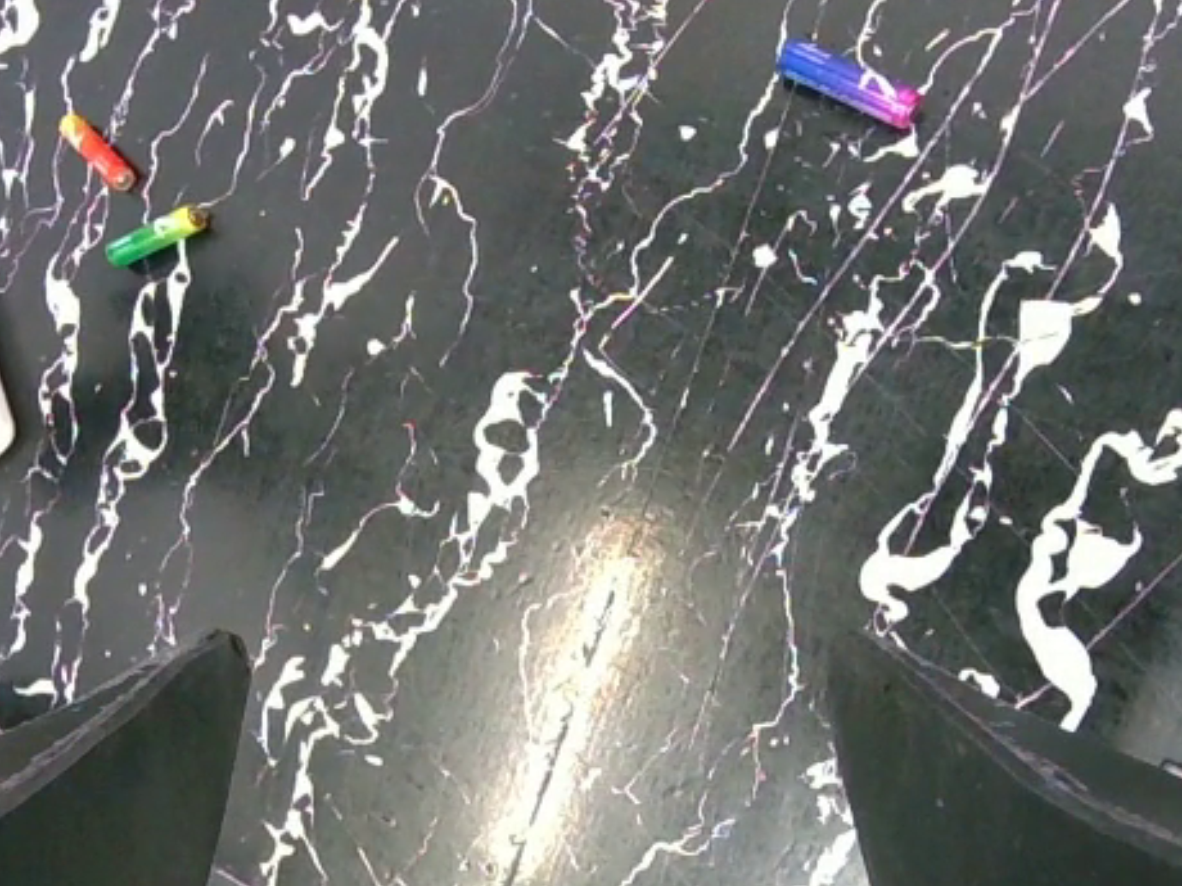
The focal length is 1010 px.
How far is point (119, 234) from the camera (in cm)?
40.6
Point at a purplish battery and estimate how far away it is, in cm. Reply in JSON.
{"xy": [849, 80], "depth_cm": 28.5}
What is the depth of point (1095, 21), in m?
0.269
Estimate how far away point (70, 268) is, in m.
0.415
